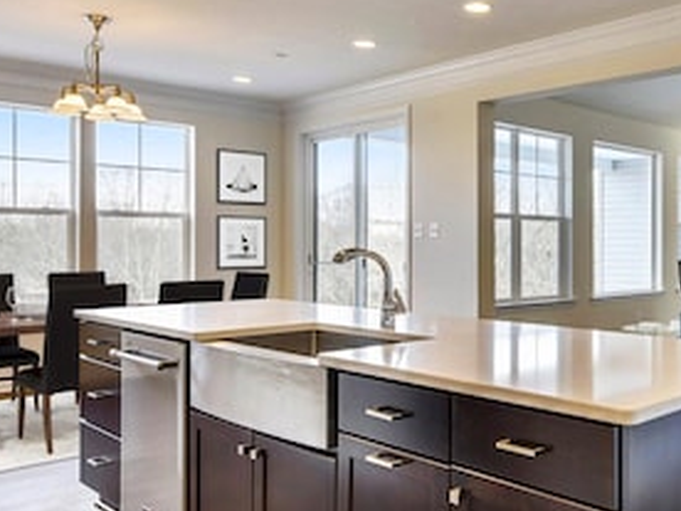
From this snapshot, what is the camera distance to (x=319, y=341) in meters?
3.18

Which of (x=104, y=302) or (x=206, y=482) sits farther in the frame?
(x=104, y=302)

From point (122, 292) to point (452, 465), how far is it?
382 centimetres

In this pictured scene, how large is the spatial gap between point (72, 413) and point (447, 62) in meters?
3.75

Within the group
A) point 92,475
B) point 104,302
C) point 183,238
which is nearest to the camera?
point 92,475

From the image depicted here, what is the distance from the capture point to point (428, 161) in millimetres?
6176

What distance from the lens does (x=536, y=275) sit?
24.2ft

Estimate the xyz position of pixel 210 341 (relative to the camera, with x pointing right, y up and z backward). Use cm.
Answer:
(-42, -30, -281)

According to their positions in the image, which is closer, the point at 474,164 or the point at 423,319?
the point at 423,319

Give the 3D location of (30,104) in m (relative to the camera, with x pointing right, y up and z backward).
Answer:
(-2.38, 1.22, -6.72)

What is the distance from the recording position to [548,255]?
7.46 m

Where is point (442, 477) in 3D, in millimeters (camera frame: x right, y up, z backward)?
(253, -532, -1796)

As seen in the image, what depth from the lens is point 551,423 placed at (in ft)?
4.99

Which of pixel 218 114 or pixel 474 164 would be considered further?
pixel 218 114

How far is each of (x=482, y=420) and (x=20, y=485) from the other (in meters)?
3.29

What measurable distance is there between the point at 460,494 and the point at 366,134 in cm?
567

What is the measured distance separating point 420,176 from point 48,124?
3084 millimetres

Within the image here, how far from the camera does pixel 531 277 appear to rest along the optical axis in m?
7.32

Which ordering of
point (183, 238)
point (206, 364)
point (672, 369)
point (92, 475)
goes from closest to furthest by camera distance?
point (672, 369) → point (206, 364) → point (92, 475) → point (183, 238)

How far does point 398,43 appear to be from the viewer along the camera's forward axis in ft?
17.5

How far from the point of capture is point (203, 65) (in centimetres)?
635

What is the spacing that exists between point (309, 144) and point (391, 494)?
6.13 metres

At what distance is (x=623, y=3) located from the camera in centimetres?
411
